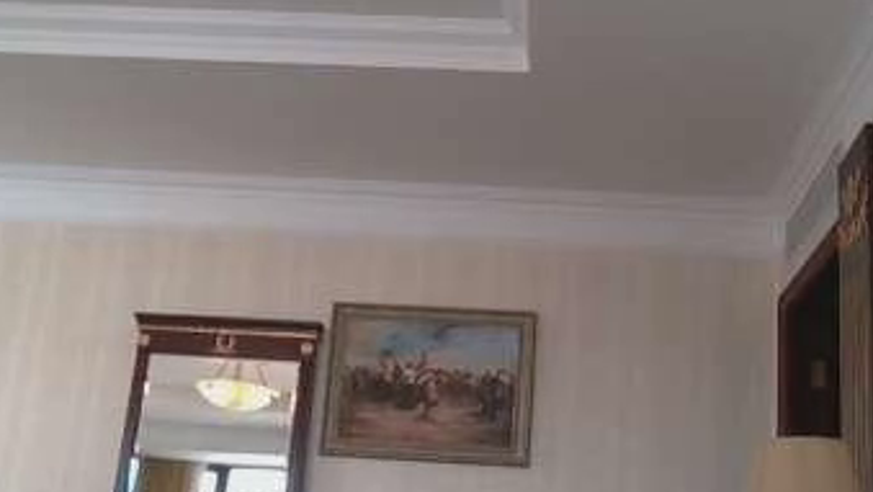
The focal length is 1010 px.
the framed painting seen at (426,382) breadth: 78.2 centimetres.
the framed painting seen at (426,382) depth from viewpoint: 387.3 centimetres.
